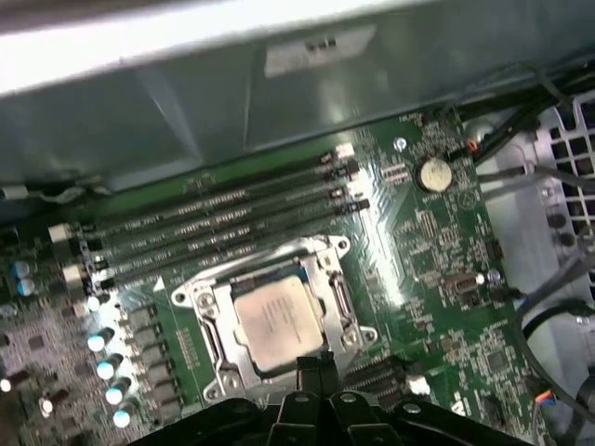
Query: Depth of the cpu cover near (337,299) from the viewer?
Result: 20.7 centimeters.
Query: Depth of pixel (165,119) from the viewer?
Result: 12.0 centimeters.
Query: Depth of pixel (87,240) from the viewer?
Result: 18.5 centimeters.
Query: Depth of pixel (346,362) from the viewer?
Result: 21.1 centimeters.
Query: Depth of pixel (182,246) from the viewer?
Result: 19.8 centimeters.
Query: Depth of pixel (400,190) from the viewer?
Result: 22.0 centimeters.
